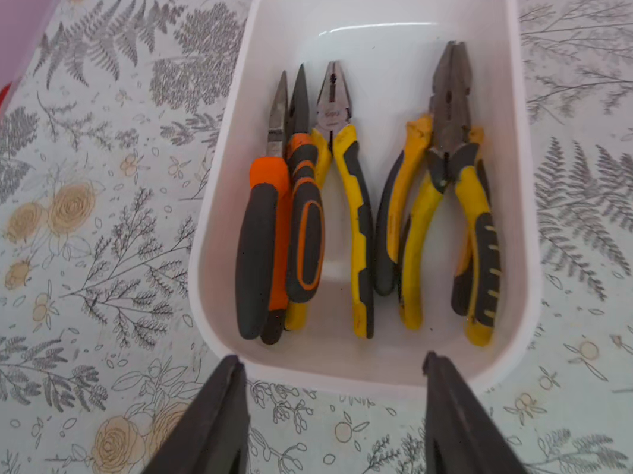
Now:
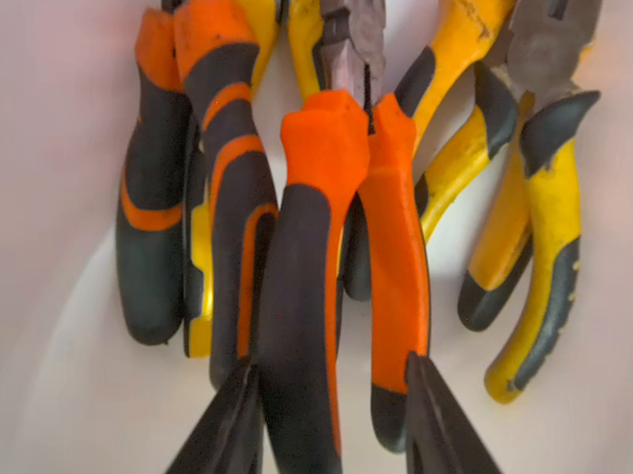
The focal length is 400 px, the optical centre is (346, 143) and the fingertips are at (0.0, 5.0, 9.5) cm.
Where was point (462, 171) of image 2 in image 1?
[423, 198]
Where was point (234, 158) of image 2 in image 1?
[302, 183]
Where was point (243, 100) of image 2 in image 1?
[309, 167]
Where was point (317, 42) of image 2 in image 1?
[345, 151]
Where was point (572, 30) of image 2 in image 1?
[456, 122]
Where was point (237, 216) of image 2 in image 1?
[301, 203]
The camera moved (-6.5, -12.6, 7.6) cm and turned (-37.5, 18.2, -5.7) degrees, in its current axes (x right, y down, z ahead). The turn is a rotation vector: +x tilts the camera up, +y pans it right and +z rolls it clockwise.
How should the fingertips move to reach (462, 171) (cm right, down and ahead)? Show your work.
Same point in image 1: (423, 198)
Lens distortion: small
Corrected for the turn = (423, 198) rotated by (37.5, -18.2, 5.7) degrees = (300, -84)
Disparity in y = -84 - 171 = -255 px
Pixels from centre = -84 - 143 = -227 px
Depth = (focal length * move down - pixels from centre * move ahead) / disparity = (400 * (-12.6) - (-227) * 7.6) / (-255) = (-5040 - (-1725.2)) / (-255) = -3314.8 / (-255) = 13.0 cm
Right of the camera = (x - centre x) * depth / focal length = (462 - 346) * 13.0 / 400 = 3.8 cm
Down from the camera = (y - centre y) * depth / focal length = (171 - 143) * 13.0 / 400 = 0.9 cm
Offset = (right, down, depth) - fingertips = (3.8, 0.9, 13.0) - (0.0, 5.0, 9.5) = (3.8, -4.1, 3.5) cm
Would the fingertips close on that exact spot? no
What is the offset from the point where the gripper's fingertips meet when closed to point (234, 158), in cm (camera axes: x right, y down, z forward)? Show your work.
Same point in image 1: (302, 183)
Lens distortion: small
Corrected for the turn = (302, 183) rotated by (37.5, -18.2, 5.7) degrees = (148, -134)
Disparity in y = -134 - 158 = -292 px
Pixels from centre = -134 - 143 = -277 px
Depth = (focal length * move down - pixels from centre * move ahead) / disparity = (400 * (-12.6) - (-277) * 7.6) / (-292) = (-5040 - (-2105.2)) / (-292) = -2934.8 / (-292) = 10.1 cm
Right of the camera = (x - centre x) * depth / focal length = (234 - 346) * 10.1 / 400 = -2.8 cm
Down from the camera = (y - centre y) * depth / focal length = (158 - 143) * 10.1 / 400 = 0.4 cm
Offset = (right, down, depth) - fingertips = (-2.8, 0.4, 10.1) - (0.0, 5.0, 9.5) = (-2.8, -4.6, 0.6) cm
Would the fingertips close on that exact spot? no
